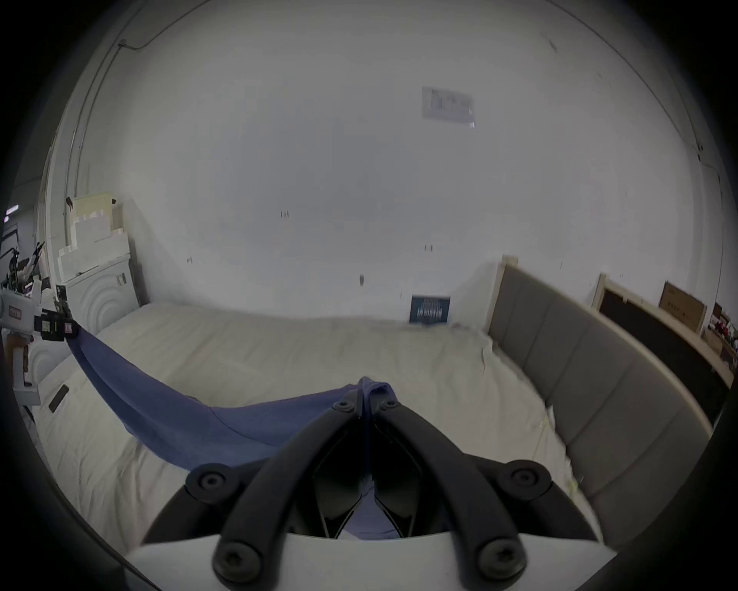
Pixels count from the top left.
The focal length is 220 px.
<question>For this image, determine the depth of point (260, 312).</question>
<answer>1021 mm</answer>
<question>For this image, determine the depth of point (426, 376).</question>
<answer>602 mm</answer>
<question>For this image, determine the depth of point (531, 345).</question>
<answer>539 mm</answer>
